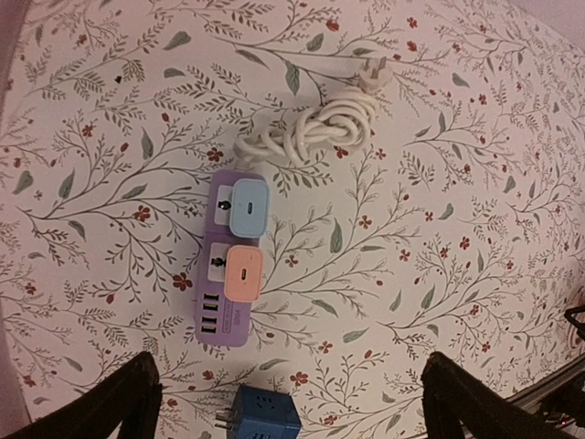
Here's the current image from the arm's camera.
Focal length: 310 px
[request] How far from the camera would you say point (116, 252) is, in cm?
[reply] Its depth is about 27.2 cm.
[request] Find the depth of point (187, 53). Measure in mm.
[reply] The camera is 283 mm from point (187, 53).
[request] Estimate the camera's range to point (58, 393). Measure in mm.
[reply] 254 mm or so.
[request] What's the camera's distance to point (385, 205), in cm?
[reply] 32.5 cm from the camera.
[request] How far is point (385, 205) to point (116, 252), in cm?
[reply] I'd say 28.2 cm.
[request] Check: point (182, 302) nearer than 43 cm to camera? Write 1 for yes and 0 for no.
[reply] 1
